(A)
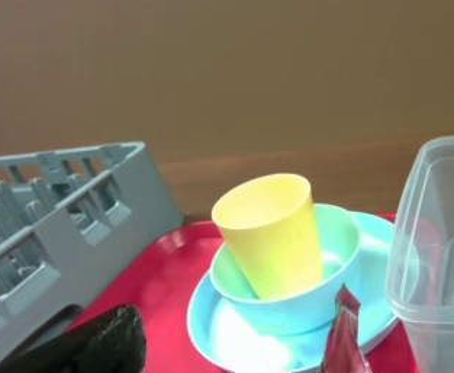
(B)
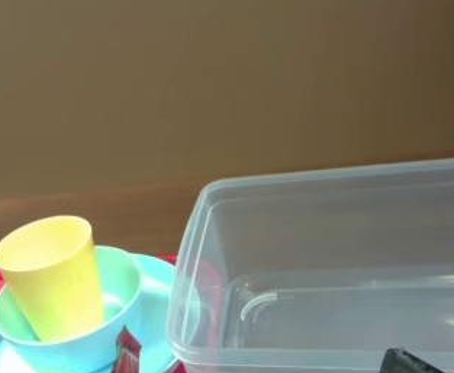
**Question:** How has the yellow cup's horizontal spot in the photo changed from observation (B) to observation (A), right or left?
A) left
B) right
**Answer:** B) right

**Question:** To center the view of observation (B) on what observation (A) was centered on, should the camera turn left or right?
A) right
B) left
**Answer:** B) left

